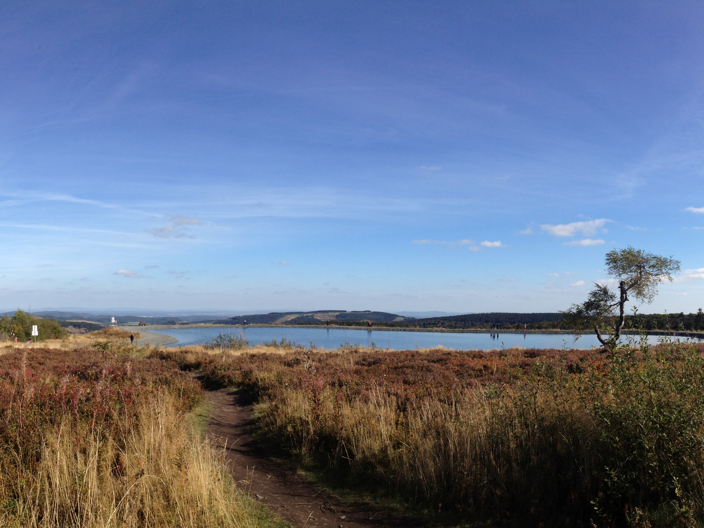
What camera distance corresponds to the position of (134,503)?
4845 millimetres

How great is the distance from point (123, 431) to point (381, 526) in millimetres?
3779

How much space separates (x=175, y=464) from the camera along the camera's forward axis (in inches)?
226

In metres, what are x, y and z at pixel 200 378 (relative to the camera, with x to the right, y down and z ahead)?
(-5.01, 3.84, 17.63)

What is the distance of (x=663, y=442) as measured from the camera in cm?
461

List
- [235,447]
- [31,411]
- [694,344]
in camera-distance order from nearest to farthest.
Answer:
[694,344] < [31,411] < [235,447]

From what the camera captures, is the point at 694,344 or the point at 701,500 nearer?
the point at 701,500

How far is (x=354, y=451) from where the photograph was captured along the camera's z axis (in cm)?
729

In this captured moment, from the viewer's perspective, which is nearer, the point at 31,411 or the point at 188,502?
the point at 188,502

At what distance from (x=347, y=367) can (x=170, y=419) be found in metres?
9.13

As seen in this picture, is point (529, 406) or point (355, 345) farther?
point (355, 345)

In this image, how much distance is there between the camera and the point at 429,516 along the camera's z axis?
555 cm

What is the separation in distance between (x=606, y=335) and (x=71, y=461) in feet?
53.0

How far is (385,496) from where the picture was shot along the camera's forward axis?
625 cm

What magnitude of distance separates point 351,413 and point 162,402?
3286 mm

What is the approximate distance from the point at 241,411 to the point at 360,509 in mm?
6624

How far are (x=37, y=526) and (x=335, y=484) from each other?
3473 millimetres

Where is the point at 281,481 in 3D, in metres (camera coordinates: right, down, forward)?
(-0.93, 2.97, 7.07)

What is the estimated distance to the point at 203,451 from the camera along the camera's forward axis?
6831 millimetres

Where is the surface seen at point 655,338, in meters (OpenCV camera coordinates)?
(4.66, 1.14, 7.44)

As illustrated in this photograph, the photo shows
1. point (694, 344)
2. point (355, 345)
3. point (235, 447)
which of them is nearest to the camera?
point (694, 344)

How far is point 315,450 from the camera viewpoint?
8.14 meters

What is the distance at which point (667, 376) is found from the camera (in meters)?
4.83
